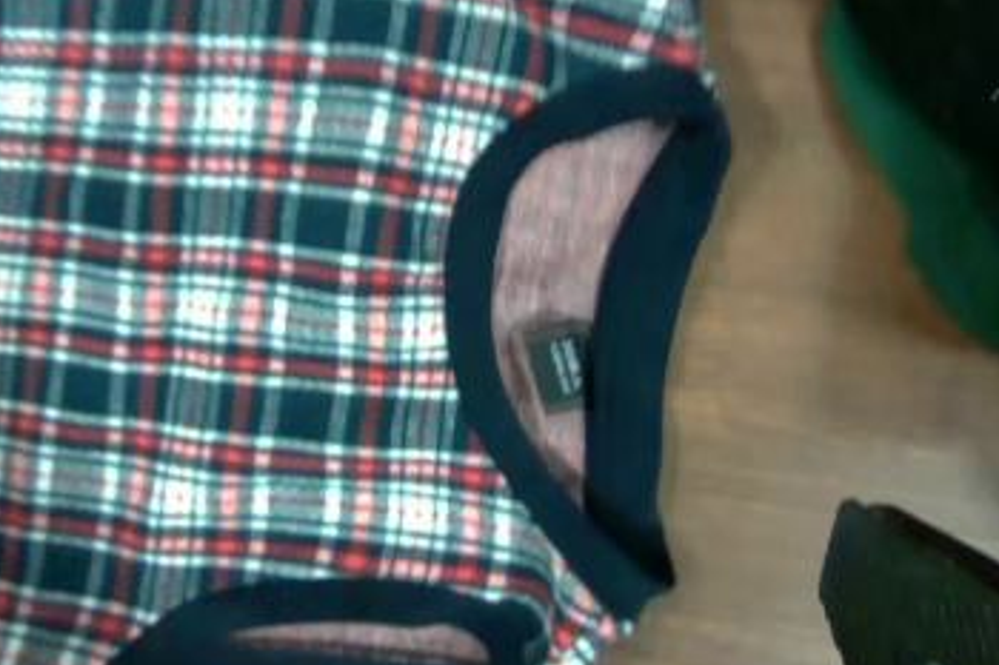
Operator: Are my fingertips within 21 cm of the plaid at pixel <21, 201>?
1) No
2) Yes
Robot: 1)
Operator: Does the end effector need a leftward or rightward shift to align with the green fabric at pixel <966, 246>?
1) left
2) right
Robot: 2)
Operator: What forward distance along the tool axis separates the fingertips from the green fabric at pixel <966, 246>?
1) 4.5 cm
2) 2.2 cm
3) 19.4 cm
4) 9.4 cm
Robot: 3)
